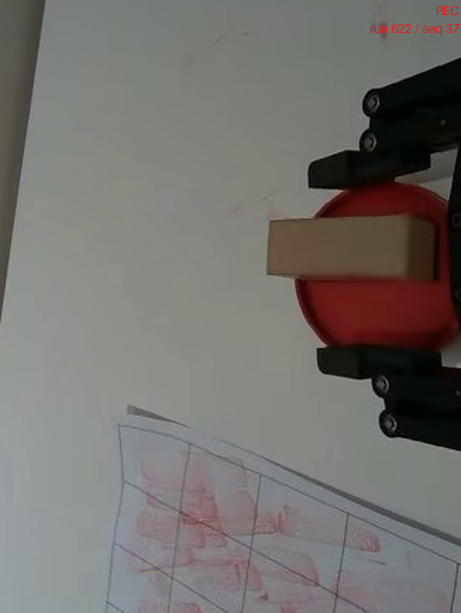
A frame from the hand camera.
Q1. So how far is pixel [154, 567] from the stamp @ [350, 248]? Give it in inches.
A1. The distance of pixel [154, 567] from the stamp @ [350, 248] is about 7.7 inches.

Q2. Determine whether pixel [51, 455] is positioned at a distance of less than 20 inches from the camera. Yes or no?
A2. yes

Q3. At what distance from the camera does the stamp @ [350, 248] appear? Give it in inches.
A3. Seen from the camera, the stamp @ [350, 248] lies at a depth of 6.3 inches.

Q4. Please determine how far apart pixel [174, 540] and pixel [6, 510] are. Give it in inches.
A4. The actual distance between pixel [174, 540] and pixel [6, 510] is close to 4.9 inches.

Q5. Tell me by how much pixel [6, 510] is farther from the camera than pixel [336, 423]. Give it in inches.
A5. Pixel [6, 510] sits deeper in the scene than pixel [336, 423], by 4.1 inches.

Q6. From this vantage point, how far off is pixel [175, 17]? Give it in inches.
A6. The distance between the lens and pixel [175, 17] is 10.0 inches.

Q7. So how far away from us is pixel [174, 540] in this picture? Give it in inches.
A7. The distance from the camera to pixel [174, 540] is 10.5 inches.

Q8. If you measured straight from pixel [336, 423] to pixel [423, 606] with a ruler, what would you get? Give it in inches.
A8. A straight line from pixel [336, 423] to pixel [423, 606] would be 2.8 inches long.

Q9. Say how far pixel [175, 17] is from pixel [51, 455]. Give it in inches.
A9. The real-world distance between pixel [175, 17] and pixel [51, 455] is approximately 9.4 inches.

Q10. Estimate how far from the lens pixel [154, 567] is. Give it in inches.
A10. Seen from the camera, pixel [154, 567] lies at a depth of 10.8 inches.

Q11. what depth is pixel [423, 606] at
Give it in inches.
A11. Along the camera's viewing axis, pixel [423, 606] is 8.3 inches out.

